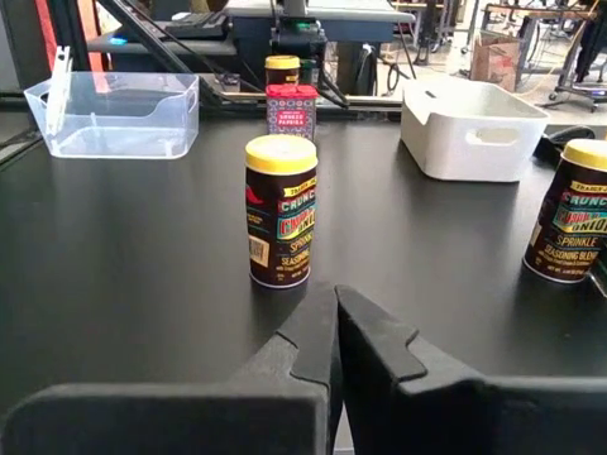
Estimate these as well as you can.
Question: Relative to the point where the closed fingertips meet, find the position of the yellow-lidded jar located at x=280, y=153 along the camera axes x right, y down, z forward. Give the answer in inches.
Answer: (-0.8, -2.8, 6.6)

